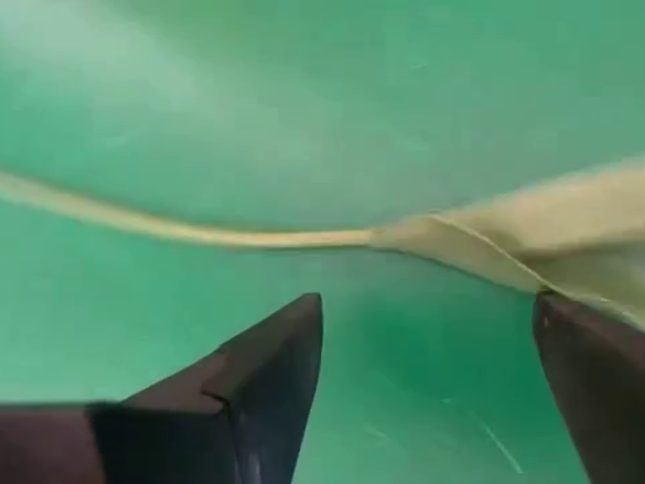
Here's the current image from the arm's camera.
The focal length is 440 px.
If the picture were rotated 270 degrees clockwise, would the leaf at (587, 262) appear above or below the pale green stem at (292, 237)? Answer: above
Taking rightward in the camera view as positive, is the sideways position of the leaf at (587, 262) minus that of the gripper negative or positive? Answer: positive
